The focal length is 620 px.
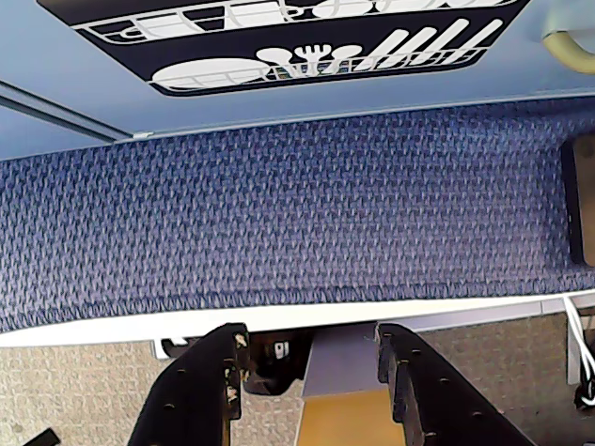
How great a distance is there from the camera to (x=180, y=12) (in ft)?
0.612

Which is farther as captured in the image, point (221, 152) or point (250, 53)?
point (221, 152)

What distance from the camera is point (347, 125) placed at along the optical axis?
364 mm

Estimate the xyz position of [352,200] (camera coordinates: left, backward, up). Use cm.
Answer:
(-3.2, -36.8, 1.3)

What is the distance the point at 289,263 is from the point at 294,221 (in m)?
0.026

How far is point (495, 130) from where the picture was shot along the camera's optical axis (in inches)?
14.15

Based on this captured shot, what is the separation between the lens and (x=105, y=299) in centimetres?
38.0

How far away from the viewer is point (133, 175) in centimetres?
37.0

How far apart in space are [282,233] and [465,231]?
111 millimetres

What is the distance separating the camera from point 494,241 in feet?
1.208

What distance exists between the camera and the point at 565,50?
0.236 m

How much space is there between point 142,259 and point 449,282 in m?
0.188

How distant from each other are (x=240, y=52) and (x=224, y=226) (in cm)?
15.8

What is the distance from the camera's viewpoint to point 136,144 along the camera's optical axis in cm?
36.9

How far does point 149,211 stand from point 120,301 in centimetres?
6.0

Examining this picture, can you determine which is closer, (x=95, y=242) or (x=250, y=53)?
(x=250, y=53)

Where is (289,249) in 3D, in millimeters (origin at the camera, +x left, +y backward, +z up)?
(5, -372, -16)

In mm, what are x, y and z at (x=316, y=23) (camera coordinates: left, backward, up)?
(-6, -207, 68)

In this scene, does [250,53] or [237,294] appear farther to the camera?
[237,294]

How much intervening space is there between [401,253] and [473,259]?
4.4 centimetres

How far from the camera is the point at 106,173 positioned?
37.1cm
